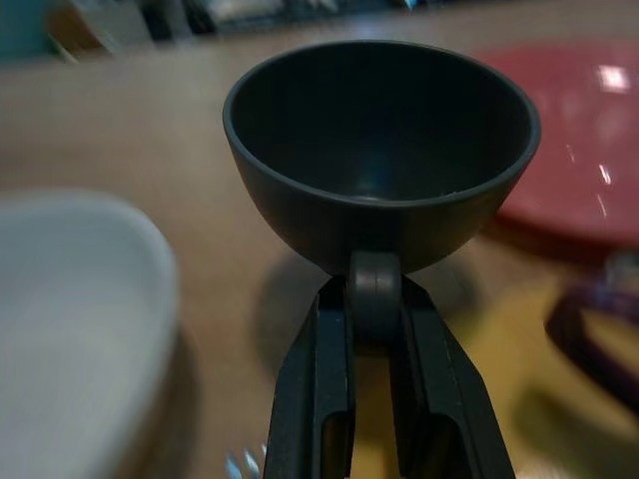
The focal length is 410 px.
The distance separating the surface at (288, 265) and the cup at (379, 150) is roughly 6.6 centimeters.
Checking the cup at (379, 150) against the surface at (414, 299), the one with less depth is the surface at (414, 299).
The 3D distance between the surface at (166, 260) and the surface at (176, 412) comes to 5.3 centimeters.
Comparing the surface at (166, 260) and the surface at (288, 265), the more distant object is the surface at (288, 265).
